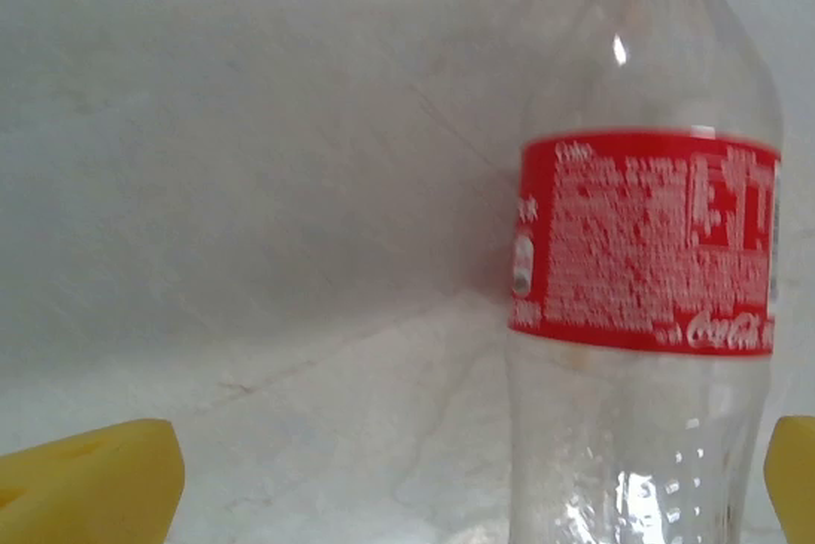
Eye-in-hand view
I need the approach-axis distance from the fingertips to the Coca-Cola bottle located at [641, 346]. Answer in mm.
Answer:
25 mm
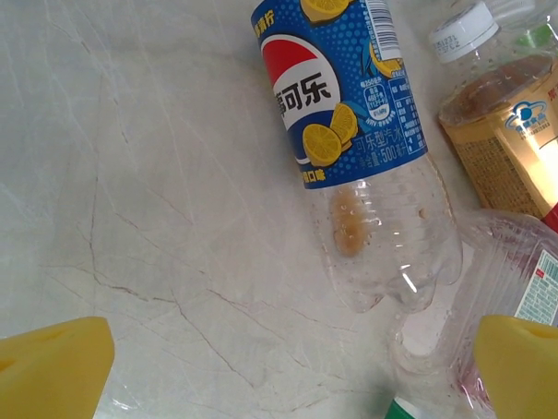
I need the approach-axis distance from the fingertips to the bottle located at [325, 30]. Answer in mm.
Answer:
77 mm
